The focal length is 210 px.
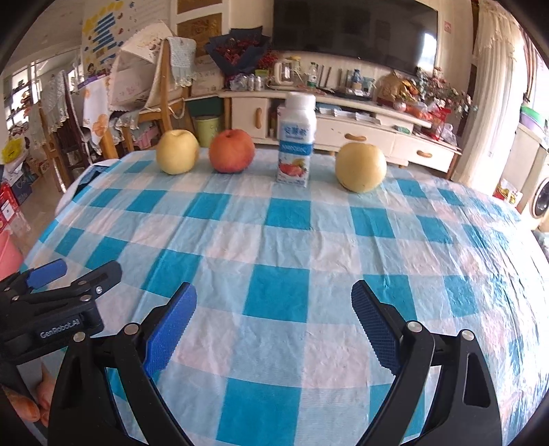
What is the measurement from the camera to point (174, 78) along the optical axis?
0.977 m

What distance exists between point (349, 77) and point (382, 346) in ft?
5.588

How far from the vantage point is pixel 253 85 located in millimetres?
1119

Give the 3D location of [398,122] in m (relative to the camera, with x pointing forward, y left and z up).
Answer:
(1.127, -0.826, 0.709)

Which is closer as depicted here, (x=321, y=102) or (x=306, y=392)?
(x=306, y=392)

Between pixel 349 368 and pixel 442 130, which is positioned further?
pixel 442 130

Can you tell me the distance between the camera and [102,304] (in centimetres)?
15.7

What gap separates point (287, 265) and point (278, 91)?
1297 mm

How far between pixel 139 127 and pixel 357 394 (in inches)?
74.05

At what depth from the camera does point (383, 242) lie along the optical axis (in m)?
0.236

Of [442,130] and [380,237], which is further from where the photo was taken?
[442,130]

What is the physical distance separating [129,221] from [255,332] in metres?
0.235

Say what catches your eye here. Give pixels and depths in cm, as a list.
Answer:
- white cap (300,102): 24.1 cm

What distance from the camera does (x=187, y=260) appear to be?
0.210m

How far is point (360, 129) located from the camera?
3.871 ft

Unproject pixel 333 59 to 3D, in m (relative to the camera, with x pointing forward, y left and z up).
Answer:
(1.136, -0.413, 1.213)

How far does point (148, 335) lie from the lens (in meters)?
0.063

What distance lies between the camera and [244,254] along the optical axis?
22.1cm
